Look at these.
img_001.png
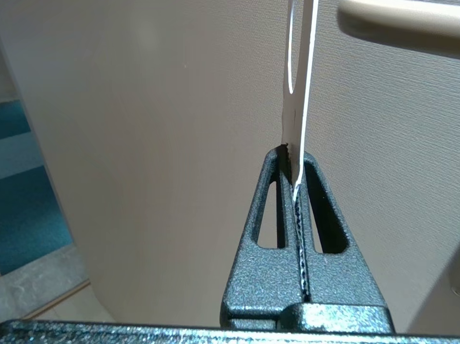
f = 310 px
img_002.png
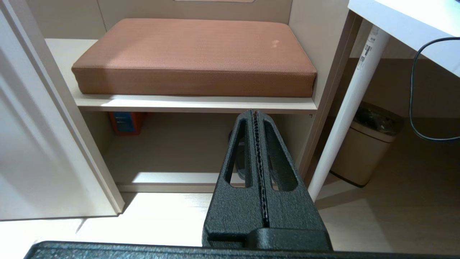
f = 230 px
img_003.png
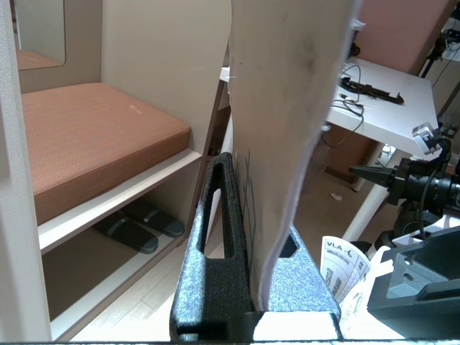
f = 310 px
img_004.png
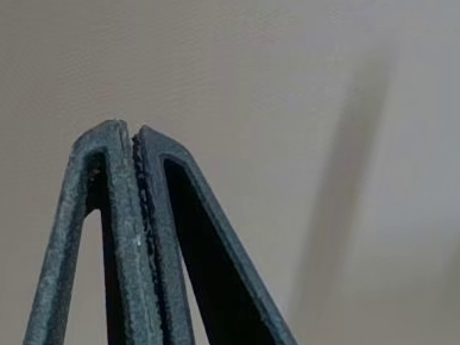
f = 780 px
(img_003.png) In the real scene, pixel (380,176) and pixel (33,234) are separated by 59 cm, point to point.
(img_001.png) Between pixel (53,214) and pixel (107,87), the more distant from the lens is pixel (53,214).
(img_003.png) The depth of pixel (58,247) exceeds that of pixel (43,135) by 24 cm.
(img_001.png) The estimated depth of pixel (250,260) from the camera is 8 cm.
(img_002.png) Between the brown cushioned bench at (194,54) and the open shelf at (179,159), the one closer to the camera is the brown cushioned bench.
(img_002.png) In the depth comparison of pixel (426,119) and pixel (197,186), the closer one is pixel (197,186).
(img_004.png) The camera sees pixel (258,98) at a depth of 49 cm.
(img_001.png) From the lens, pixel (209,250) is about 40 cm away.
